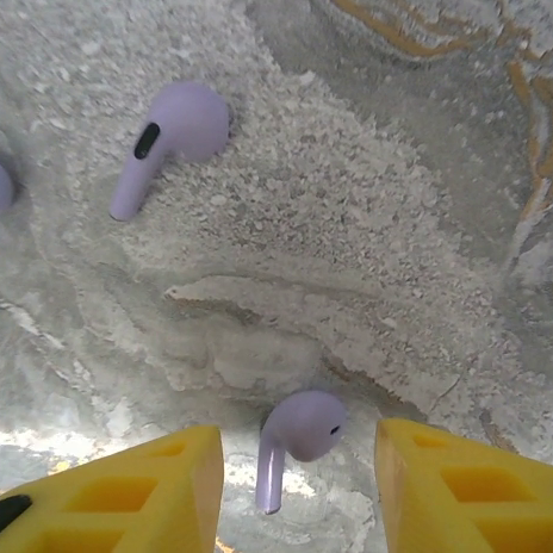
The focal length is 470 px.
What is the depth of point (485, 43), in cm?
10.1
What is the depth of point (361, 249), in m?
0.106
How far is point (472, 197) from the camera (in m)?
0.105
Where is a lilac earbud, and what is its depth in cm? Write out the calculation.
Pixel: (304, 427)
Endpoints: (264, 423), (307, 461)
Size in pixels = sqrt((307 - 264)^2 + (461 - 423)^2) = 57 px
Physical size: about 1.3 cm
Depth = focal length * physical size / size in pixels = 470 * 1.3 / 57 = 10.7 cm
